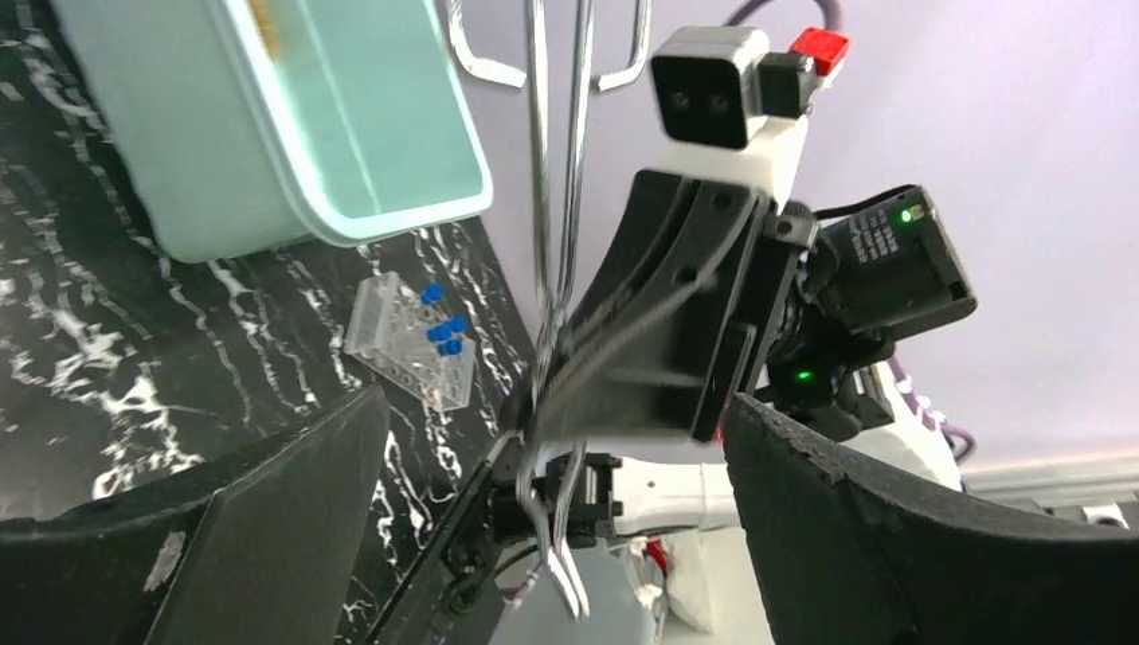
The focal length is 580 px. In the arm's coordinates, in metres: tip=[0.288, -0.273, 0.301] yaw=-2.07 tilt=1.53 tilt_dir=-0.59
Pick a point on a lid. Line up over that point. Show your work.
Lid: at (341, 63)
Spot straight below the gripper: left of the picture
Gap right in the picture ≈ 0.048 m
Gap up in the picture ≈ 0.370 m
Picture right, in the arm's axes = (cos(yaw), sin(yaw)) = (cos(-2.07), sin(-2.07)) = (-0.479, -0.878)
Picture up, in the arm's axes = (-sin(yaw), cos(yaw)) = (0.878, -0.479)
Move = gap right × picture right + gap up × picture up = 0.048 × (-0.479, -0.878) + 0.370 × (0.878, -0.479) = (0.302, -0.219) m
Target = tip + move = (0.288, -0.273) + (0.302, -0.219) = (0.590, -0.492) m
Length of the move = √(0.302² + (-0.219)²) = 0.373 m
Lined up already (within 0.02 m)? 0.373 ≥ 0.02, so no
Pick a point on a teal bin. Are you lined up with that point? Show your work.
Teal bin: at (231, 155)
Spot straight below the gripper: left of the picture
Gap right in the picture ≈ -0.014 m, ignoring height (the point only appears right of the landing spot because of the viewpoint)
Gap up in the picture ≈ 0.171 m
Picture right, in the arm's axes = (cos(yaw), sin(yaw)) = (cos(-2.07), sin(-2.07)) = (-0.479, -0.878)
Picture up, in the arm's axes = (-sin(yaw), cos(yaw)) = (0.878, -0.479)
Move = gap right × picture right + gap up × picture up = -0.014 × (-0.479, -0.878) + 0.171 × (0.878, -0.479) = (0.157, -0.070) m
Target = tip + move = (0.288, -0.273) + (0.157, -0.070) = (0.445, -0.343) m
Length of the move = √(0.157² + (-0.070)²) = 0.172 m
Lined up (within 0.02 m)? 0.172 ≥ 0.02, so no
